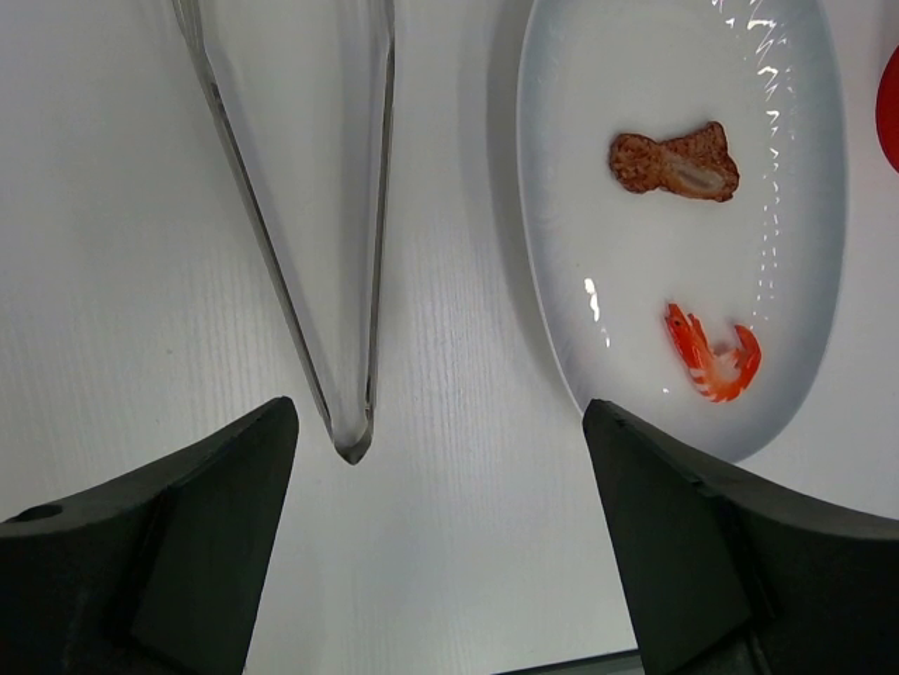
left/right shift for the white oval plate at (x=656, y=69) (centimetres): 11.6 right
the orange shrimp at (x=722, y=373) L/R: right
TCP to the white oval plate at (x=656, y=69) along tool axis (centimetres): 23.3
